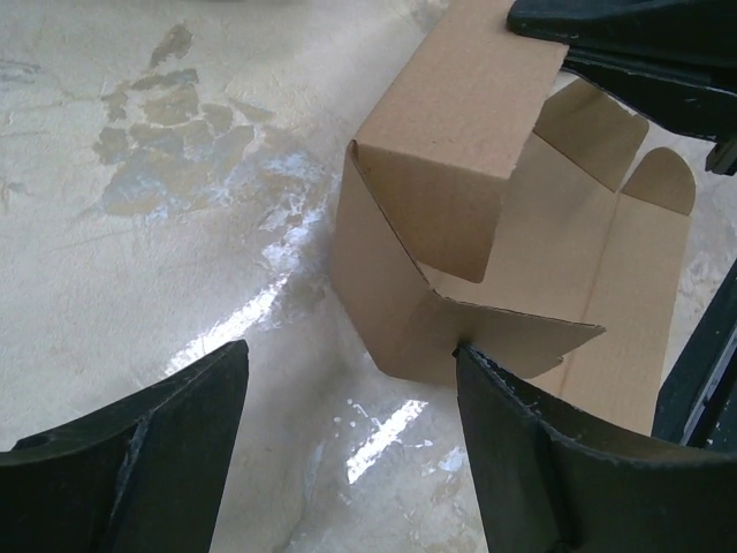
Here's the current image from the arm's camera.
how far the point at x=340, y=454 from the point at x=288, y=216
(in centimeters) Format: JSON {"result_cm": 11.7}
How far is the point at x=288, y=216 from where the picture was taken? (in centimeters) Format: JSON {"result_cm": 22.7}
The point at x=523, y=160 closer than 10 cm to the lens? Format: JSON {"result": false}
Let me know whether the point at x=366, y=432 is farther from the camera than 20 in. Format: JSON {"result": false}
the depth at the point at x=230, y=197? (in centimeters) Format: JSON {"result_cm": 22.0}
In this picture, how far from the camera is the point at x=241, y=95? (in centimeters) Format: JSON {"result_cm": 23.9}
